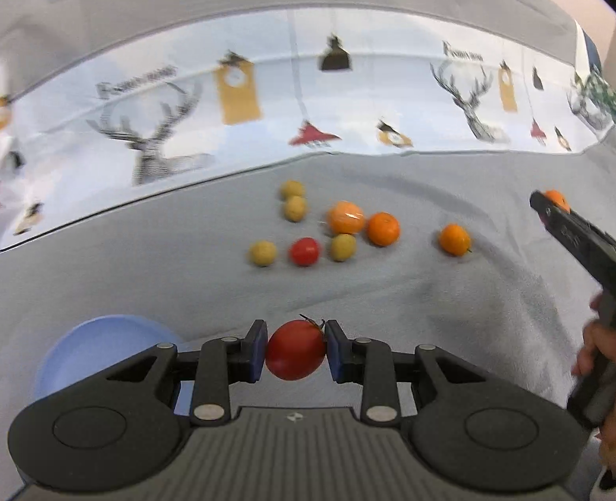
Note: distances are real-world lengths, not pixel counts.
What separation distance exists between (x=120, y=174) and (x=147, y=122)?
95 mm

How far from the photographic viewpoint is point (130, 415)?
5.0 centimetres

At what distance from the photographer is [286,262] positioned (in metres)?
0.298

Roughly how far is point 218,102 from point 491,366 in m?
0.502

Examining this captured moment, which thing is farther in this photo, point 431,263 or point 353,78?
point 353,78

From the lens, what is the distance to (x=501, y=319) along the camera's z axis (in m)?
0.264

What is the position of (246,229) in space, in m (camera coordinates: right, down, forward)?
(-0.067, -0.023, 0.318)

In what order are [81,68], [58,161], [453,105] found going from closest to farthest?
[81,68] → [58,161] → [453,105]

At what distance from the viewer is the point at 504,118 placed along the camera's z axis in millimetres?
516

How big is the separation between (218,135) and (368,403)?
43.3 cm

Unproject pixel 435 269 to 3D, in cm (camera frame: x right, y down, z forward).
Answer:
(14.0, 2.0, 30.0)

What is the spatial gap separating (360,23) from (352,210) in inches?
13.34

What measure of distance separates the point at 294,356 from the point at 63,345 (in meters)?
0.241

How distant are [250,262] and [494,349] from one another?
0.886ft

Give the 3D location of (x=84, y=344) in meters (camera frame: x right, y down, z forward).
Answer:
(-0.213, 0.090, 0.210)

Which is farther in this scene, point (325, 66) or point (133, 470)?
point (325, 66)

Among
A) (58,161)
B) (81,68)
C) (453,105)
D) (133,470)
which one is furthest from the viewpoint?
(453,105)

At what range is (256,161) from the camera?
15.11 inches

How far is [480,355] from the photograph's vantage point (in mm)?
241

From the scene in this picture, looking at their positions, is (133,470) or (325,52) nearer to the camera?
(133,470)

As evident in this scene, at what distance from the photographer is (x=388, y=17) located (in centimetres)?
36.9

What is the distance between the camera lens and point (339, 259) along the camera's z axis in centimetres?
29.8

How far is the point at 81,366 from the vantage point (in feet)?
0.666
